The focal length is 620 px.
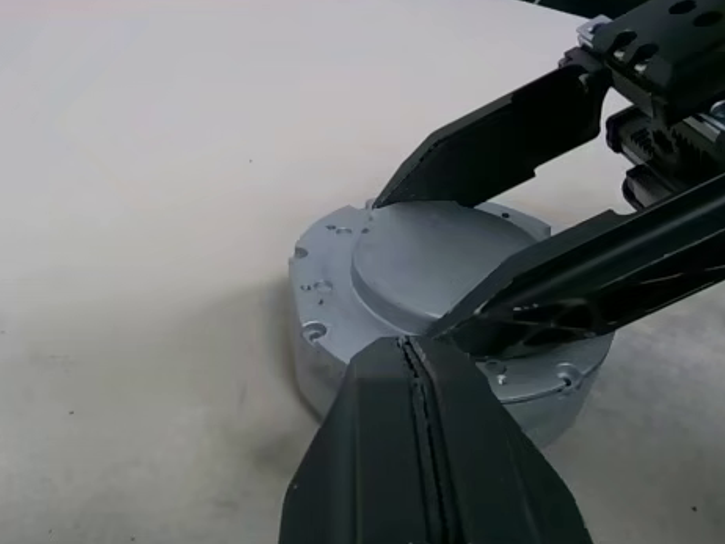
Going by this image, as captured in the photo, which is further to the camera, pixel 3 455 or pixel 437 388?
pixel 3 455

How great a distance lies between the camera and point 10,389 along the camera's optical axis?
6.62 inches

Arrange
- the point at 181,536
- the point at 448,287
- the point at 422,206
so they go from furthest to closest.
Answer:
1. the point at 422,206
2. the point at 448,287
3. the point at 181,536

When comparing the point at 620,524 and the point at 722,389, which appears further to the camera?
the point at 722,389

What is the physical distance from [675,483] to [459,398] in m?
0.135

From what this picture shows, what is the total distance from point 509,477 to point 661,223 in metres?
0.086

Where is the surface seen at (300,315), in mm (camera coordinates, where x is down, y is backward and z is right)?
(11, -161, -16)

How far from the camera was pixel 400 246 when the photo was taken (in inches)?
6.92

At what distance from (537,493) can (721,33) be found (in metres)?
0.122

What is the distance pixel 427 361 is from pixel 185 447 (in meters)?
0.103

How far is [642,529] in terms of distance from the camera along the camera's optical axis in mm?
159

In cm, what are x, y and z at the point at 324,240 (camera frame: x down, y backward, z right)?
(-1.0, -18.8, -1.2)

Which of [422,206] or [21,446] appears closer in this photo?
[21,446]

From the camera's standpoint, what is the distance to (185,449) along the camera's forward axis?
160 mm

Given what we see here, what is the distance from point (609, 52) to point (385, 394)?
13.2 centimetres

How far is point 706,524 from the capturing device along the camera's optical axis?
6.40 inches

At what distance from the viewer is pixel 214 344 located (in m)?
0.194

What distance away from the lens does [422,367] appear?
80 mm

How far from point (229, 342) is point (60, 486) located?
0.217 feet

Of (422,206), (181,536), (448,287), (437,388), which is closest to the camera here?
(437,388)

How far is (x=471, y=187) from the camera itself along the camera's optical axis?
19.5 centimetres

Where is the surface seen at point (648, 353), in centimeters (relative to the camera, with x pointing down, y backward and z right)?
(2.9, -21.7, 10.0)

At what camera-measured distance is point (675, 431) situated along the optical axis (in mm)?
189
